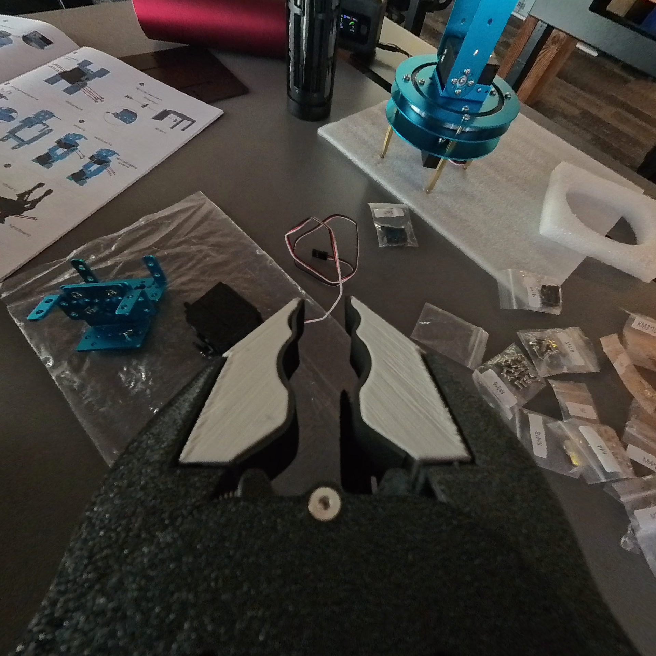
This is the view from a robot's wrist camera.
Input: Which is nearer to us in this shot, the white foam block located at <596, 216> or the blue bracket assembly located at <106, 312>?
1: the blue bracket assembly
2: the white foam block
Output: 1
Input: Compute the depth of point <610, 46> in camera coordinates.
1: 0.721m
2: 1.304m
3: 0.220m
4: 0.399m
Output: 1
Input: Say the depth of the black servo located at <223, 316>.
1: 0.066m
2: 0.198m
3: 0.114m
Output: 2
